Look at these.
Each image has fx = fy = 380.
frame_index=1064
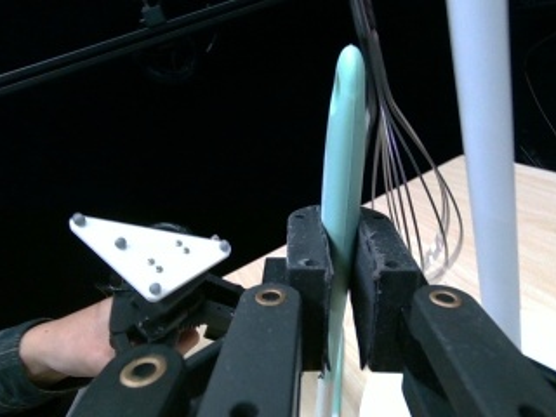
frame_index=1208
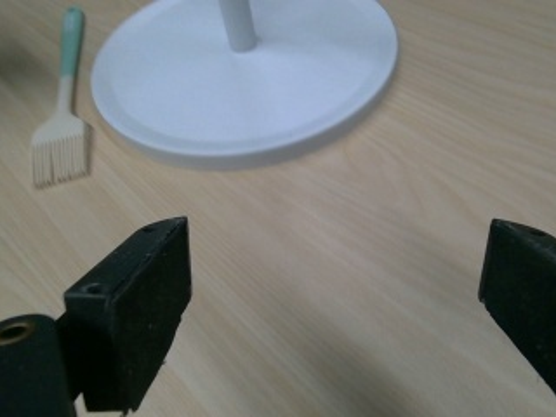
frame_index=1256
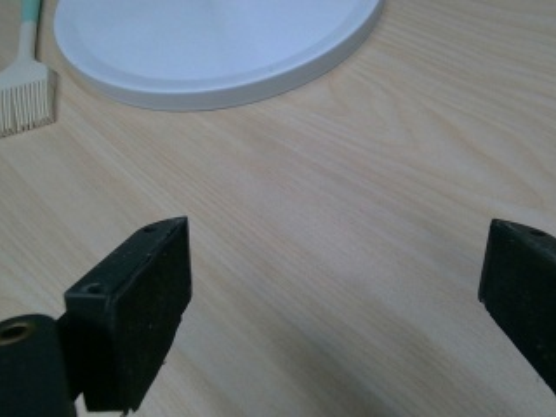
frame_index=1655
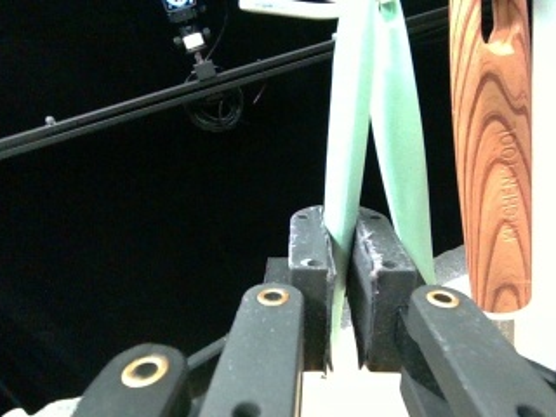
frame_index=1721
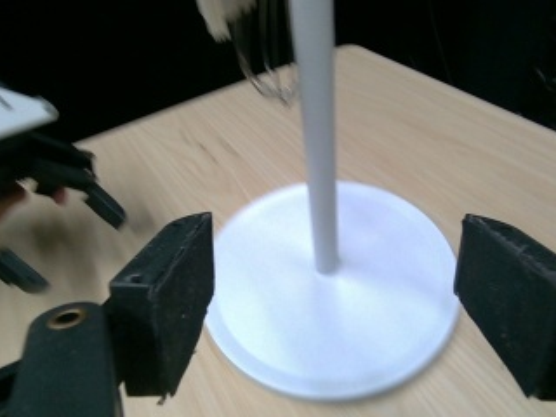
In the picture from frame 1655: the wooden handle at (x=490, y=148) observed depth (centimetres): 10.9
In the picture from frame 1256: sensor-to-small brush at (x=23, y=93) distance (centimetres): 20.6
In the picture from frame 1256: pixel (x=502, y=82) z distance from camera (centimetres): 18.0
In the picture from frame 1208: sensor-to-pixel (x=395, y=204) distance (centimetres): 18.5
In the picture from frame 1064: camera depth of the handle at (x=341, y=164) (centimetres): 8.9
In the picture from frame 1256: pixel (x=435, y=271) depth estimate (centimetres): 13.6
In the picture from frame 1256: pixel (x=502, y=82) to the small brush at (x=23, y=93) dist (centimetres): 24.8
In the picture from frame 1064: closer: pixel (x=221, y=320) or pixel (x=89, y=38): pixel (x=221, y=320)
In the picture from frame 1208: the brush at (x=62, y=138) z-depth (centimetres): 22.7
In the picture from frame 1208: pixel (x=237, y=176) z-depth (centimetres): 20.7
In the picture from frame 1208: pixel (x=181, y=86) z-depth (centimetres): 23.9
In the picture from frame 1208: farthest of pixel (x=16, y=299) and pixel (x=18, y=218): pixel (x=18, y=218)
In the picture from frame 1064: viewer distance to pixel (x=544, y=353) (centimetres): 27.7
